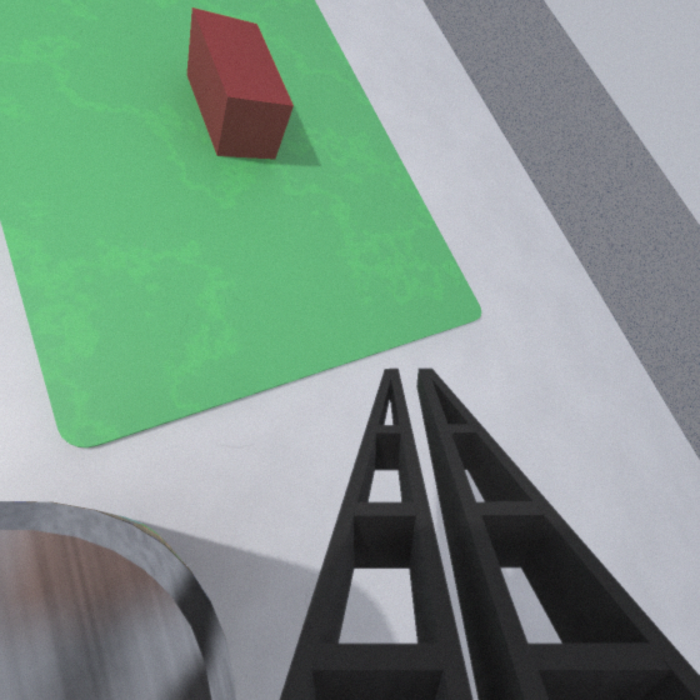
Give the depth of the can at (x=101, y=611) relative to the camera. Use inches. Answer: 2.2 in
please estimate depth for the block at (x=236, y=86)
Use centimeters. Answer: 20.8 cm
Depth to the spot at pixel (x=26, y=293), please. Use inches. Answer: 6.4 in
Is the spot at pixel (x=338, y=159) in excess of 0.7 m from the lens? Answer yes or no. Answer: no
